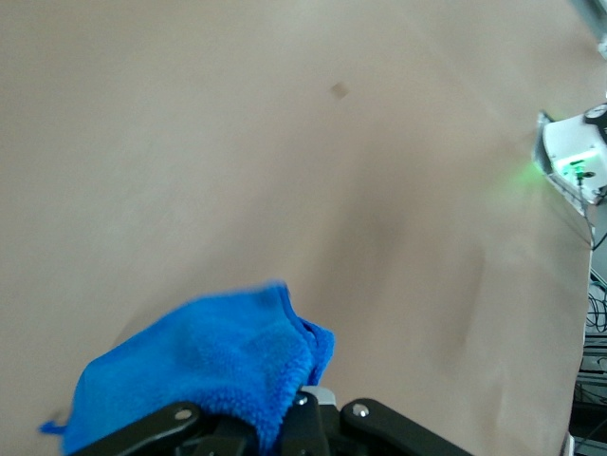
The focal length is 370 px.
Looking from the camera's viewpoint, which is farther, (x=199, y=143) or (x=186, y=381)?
(x=199, y=143)

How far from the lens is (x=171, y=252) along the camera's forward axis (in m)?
0.425

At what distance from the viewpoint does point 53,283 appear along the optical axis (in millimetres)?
363

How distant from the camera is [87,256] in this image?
38.4 cm

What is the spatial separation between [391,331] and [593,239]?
70.8 centimetres

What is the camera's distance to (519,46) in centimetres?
98.4

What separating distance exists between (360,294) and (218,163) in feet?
0.891

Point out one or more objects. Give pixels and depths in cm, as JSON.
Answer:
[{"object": "towel", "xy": [204, 370], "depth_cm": 14.3}]

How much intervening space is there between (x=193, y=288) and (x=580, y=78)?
1324mm

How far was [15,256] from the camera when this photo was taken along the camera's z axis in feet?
1.162

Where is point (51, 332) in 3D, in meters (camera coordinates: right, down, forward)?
(-0.247, 0.097, 0.353)

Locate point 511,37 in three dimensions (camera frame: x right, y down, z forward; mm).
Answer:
(551, -521, 977)

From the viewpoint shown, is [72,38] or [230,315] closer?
[230,315]

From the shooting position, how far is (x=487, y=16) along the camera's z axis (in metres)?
0.941

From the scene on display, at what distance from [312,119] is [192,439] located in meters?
0.528

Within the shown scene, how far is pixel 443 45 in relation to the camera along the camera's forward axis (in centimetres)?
80.9

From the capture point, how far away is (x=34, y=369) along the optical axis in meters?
0.340

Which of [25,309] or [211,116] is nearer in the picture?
[25,309]
